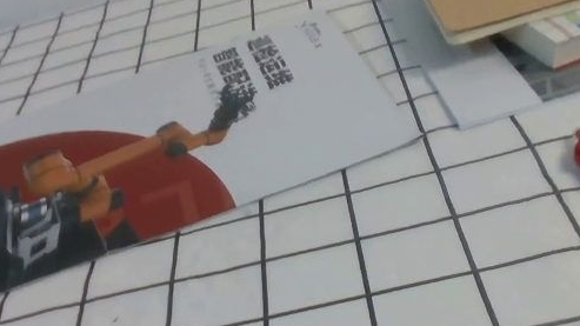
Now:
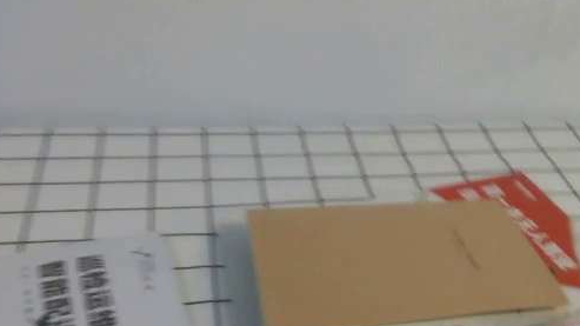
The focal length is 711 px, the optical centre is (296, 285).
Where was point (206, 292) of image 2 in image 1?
[379, 40]
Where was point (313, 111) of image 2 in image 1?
out of view
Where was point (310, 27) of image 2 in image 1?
out of view
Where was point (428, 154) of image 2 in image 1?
out of view
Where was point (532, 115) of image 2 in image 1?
out of view
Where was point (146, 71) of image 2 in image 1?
out of view
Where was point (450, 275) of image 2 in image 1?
out of view
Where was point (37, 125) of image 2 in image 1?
out of view
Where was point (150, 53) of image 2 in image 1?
out of view
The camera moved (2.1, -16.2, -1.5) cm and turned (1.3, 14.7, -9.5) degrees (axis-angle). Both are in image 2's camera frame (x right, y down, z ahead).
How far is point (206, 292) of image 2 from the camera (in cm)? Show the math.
Match in image 1: (379, 40)
Lens distortion: small
With the camera's turn undone = (379, 40) rotated by (-1.3, -14.7, 9.5) degrees = (234, 61)
Disparity in y = 61 - 292 = -231 px
Pixels from centre = 61 - 285 = -224 px
Depth = (focal length * move down - pixels from centre * move ahead) / disparity = (711 * (-16.2) - (-224) * (-1.5)) / (-231) = (-11518.2 - 336) / (-231) = -11854.2 / (-231) = 51.3 cm
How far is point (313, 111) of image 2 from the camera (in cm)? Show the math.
Match in image 1: out of view, so can't triangulate
Depth by eye ~ 69.5 cm
